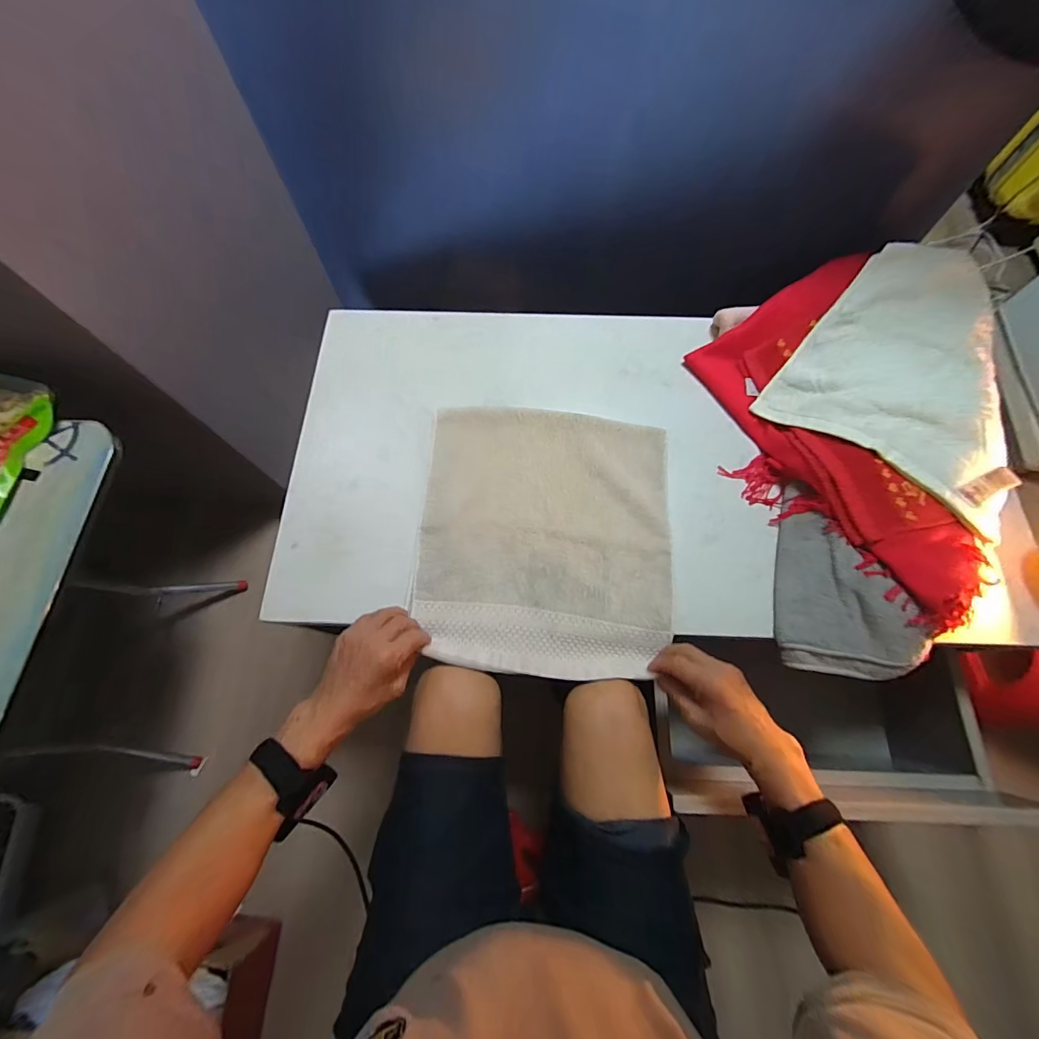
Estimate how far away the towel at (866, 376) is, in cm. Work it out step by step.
Endpoints: (750, 406), (999, 543)
True size ≈ 35.4 cm
Size in pixels = √((999 − 750)² + (543 − 406)²) = 284 px
Focal length ≈ 440 px
Distance = focal length × true size / size in pixels = 440 × 35.4 / 284 = 54.8 cm
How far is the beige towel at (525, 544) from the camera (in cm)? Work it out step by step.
Endpoints: (540, 409), (540, 677)
True size ≈ 35.2 cm
Size in pixels = 677 − 409 = 268 px
Distance = focal length × true size / size in pixels = 440 × 35.2 / 268 = 57.8 cm
